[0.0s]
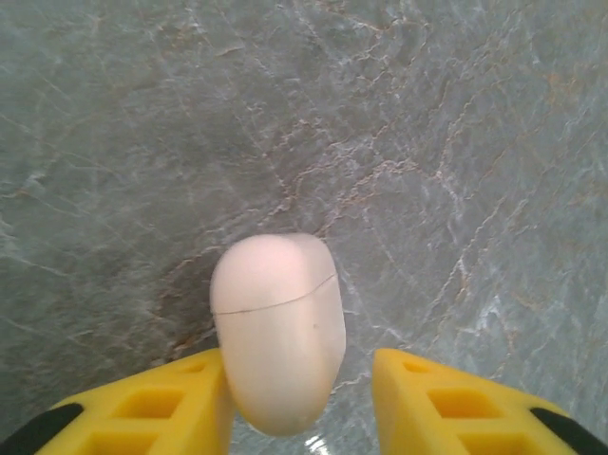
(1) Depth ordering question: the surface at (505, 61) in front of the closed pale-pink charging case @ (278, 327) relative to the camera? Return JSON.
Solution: {"value": false}
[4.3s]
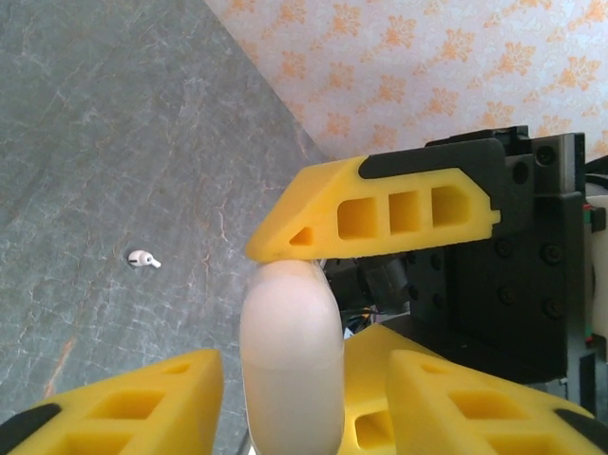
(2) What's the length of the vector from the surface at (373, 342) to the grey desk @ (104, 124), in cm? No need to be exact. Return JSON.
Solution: {"value_cm": 37}
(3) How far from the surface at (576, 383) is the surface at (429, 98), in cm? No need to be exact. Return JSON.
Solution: {"value_cm": 64}
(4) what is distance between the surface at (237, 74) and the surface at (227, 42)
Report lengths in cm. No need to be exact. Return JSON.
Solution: {"value_cm": 6}
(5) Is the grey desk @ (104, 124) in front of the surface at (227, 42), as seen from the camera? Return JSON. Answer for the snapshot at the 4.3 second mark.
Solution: {"value": true}
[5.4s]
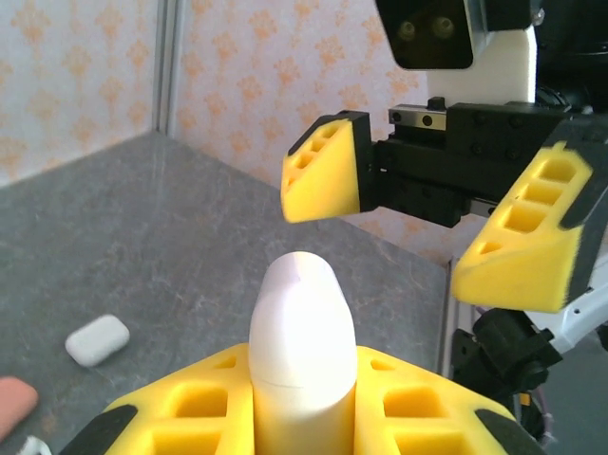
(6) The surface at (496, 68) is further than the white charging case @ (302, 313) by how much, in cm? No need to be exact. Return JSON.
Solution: {"value_cm": 10}
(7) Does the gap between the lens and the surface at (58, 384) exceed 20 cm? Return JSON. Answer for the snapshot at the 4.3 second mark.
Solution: {"value": true}
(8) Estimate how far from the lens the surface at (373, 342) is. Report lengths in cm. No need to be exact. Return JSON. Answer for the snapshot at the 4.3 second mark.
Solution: {"value_cm": 14}
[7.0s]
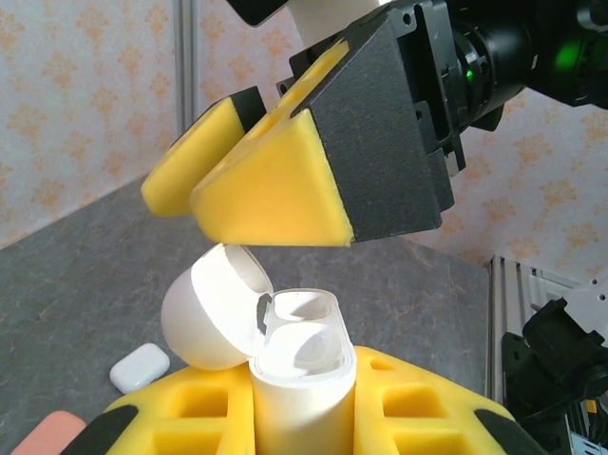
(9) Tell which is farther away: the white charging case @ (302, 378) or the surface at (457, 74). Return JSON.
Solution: {"value": "surface at (457, 74)"}
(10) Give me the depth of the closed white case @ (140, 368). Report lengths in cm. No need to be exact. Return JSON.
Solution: {"value_cm": 41}
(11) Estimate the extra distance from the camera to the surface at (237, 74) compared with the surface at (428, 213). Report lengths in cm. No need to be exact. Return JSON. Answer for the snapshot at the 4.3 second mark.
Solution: {"value_cm": 51}
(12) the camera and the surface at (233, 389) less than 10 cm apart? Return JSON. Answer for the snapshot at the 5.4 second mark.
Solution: {"value": true}
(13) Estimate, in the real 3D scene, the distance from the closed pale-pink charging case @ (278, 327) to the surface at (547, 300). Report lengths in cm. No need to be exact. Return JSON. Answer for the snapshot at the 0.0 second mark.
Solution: {"value_cm": 21}
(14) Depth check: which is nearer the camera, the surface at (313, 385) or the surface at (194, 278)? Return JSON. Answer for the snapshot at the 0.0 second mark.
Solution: {"value": "surface at (313, 385)"}
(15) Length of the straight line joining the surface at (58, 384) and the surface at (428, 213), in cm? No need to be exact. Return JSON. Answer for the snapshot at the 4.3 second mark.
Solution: {"value_cm": 31}
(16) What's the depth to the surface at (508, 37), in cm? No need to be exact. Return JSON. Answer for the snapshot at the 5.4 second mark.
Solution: {"value_cm": 16}
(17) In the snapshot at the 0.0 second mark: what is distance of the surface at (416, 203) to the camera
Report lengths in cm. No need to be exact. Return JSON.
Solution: {"value_cm": 17}
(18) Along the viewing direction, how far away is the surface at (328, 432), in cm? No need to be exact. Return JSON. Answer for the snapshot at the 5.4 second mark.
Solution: {"value_cm": 7}
